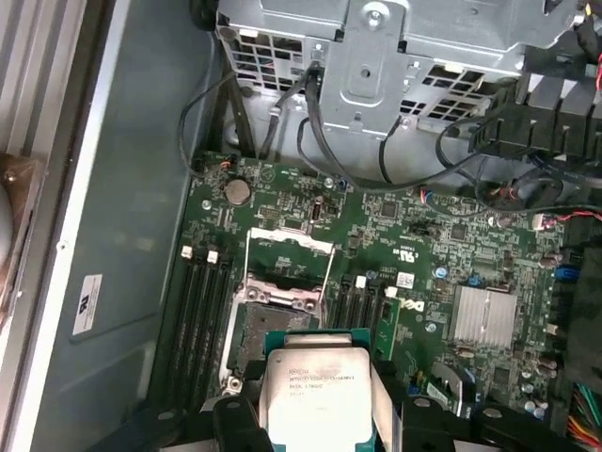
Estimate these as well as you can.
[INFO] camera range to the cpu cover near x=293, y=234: 302 mm
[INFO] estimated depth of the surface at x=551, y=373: 287 mm
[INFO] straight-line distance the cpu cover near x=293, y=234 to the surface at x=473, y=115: 168 mm
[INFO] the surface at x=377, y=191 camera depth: 294 mm
